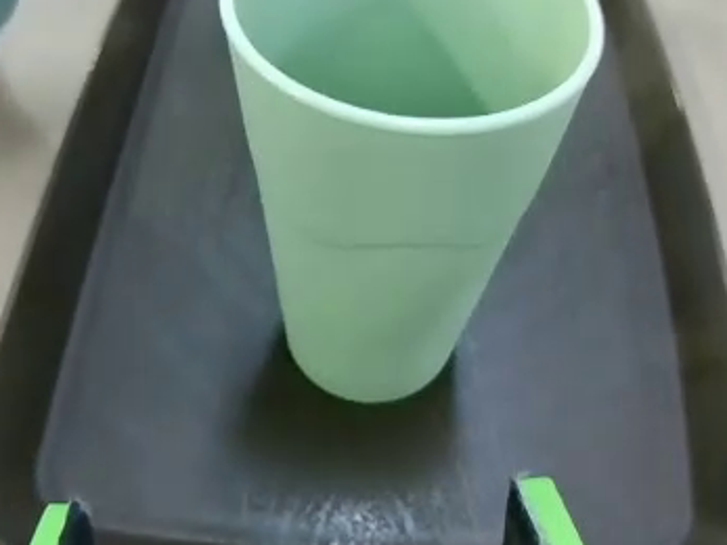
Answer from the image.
Which object has the greater depth, the green tumbler near (409, 145) or the point at (267, 19)?
=> The point at (267, 19).
Could you check which is nearer to the camera, the point at (212, 529) or the point at (93, 149)?
=> The point at (212, 529).
depth of the point at (696, 281)
I need it in millimeters.
=> 307 millimetres.
What is the depth value of the point at (120, 124)? I need it in millimeters.
=> 346 millimetres.
What is the true 3D distance from the point at (212, 529) to the green tumbler near (409, 145)? I need it in millimeters.
=> 167 millimetres.
